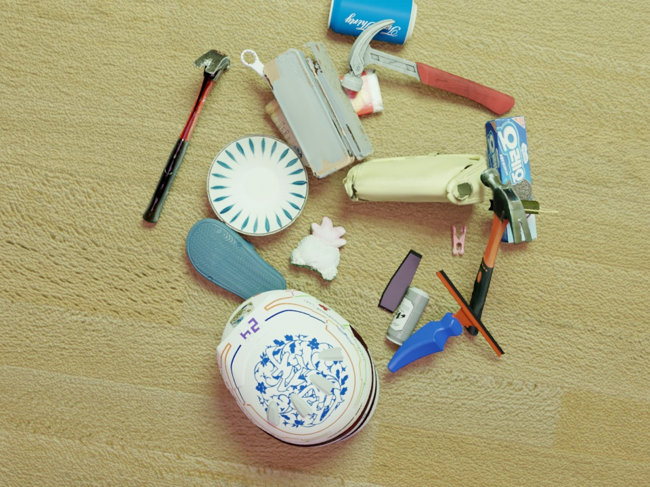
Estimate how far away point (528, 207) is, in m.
1.00
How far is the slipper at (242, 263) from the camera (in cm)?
113.7
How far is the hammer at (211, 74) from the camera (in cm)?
109.0
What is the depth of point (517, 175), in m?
1.10
